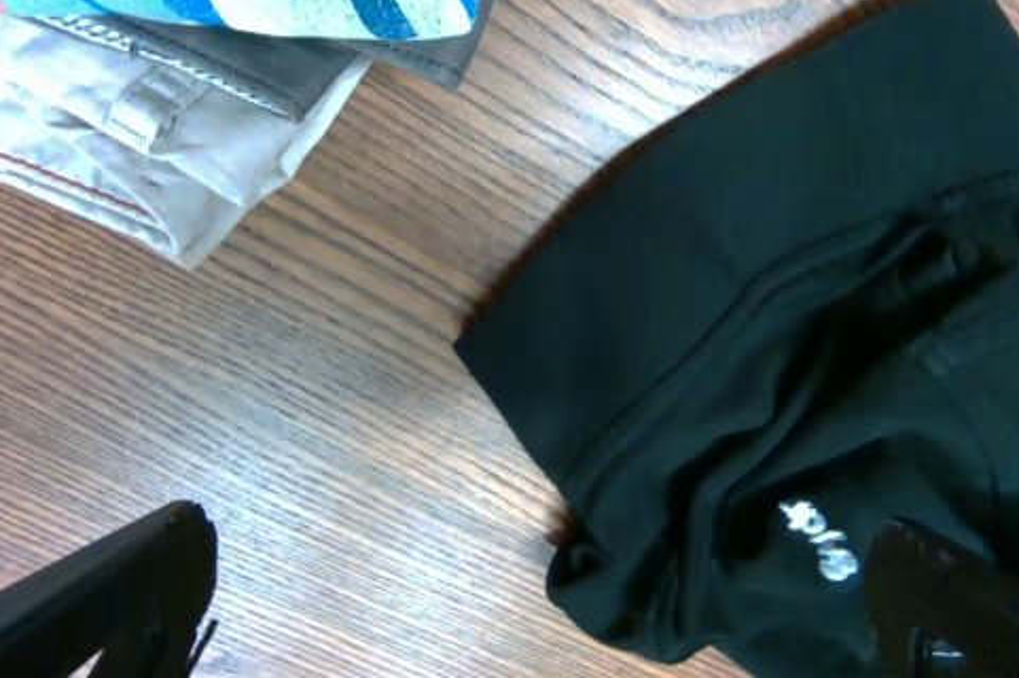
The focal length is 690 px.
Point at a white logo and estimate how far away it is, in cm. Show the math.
Pixel: (808, 522)
Edge pixels: (794, 501), (848, 576)
Size in the image = sqrt((848 - 794)**2 + (576 - 501)**2) = 92 px
Real size ~ 2.7 cm
Depth = focal length * real size / size in the image = 690 * 2.7 / 92 = 20.3 cm
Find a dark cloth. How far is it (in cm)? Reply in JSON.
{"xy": [842, 318], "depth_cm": 21.2}
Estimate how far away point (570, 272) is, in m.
0.207
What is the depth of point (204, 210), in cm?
17.4
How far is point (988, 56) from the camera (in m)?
0.196
